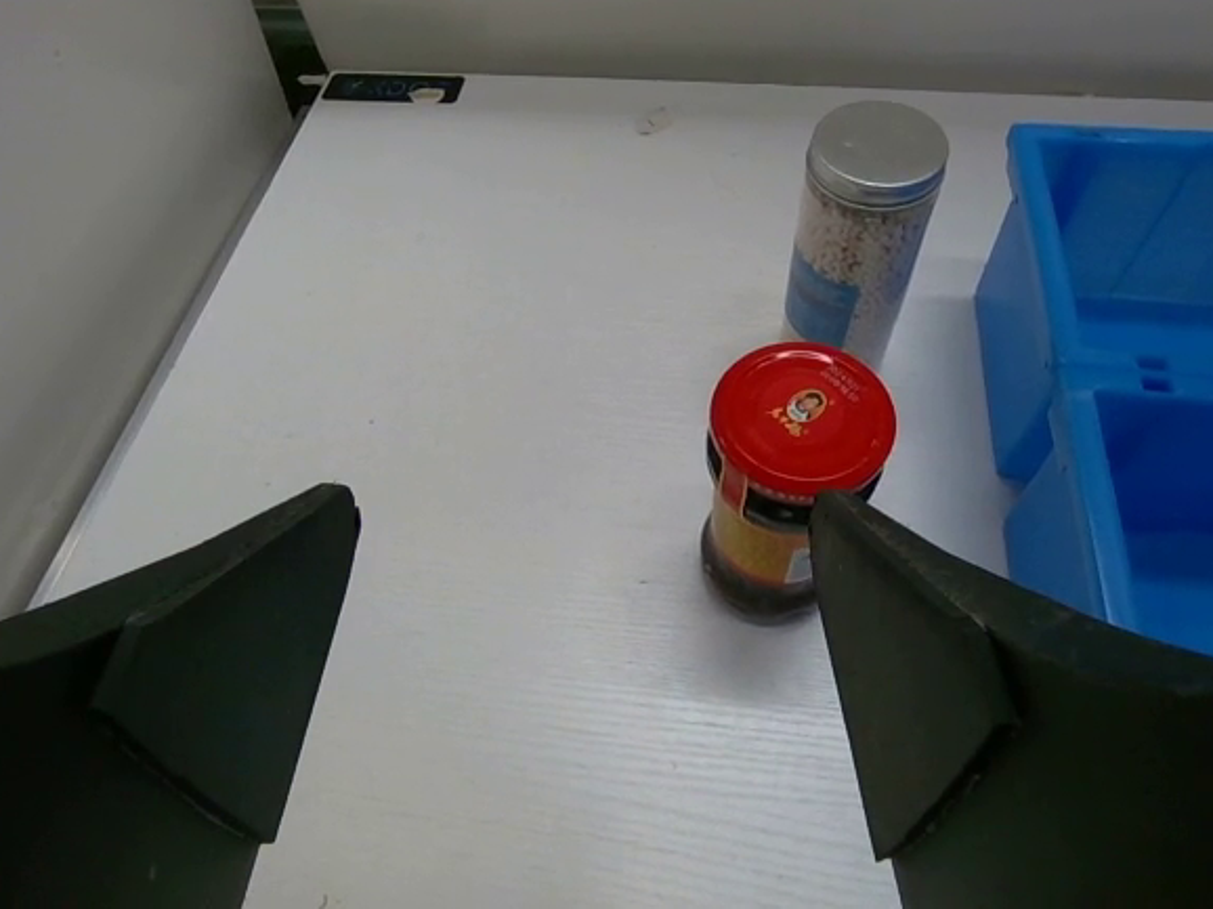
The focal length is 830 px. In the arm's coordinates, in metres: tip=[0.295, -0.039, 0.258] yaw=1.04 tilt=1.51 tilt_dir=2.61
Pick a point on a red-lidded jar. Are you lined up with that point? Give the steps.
Red-lidded jar: at (802, 425)
Spot straight below the gripper: (614, 791)
Gap right in the picture ≈ 0.069 m
Gap up in the picture ≈ 0.094 m
Picture right, in the arm's axes = (cos(yaw), sin(yaw)) = (cos(1.04), sin(1.04)) = (0.506, 0.862)
Picture up, in the arm's axes = (-sin(yaw), cos(yaw)) = (-0.862, 0.506)
Move = gap right × picture right + gap up × picture up = 0.069 × (0.506, 0.862) + 0.094 × (-0.862, 0.506) = (-0.046, 0.107) m
Goal = tip + move = (0.295, -0.039) + (-0.046, 0.107) = (0.249, 0.068) m
Distance to move = √((-0.046)² + 0.107²) = 0.116 m
Lined up (within 0.02 m)? 0.116 ≥ 0.02, so no
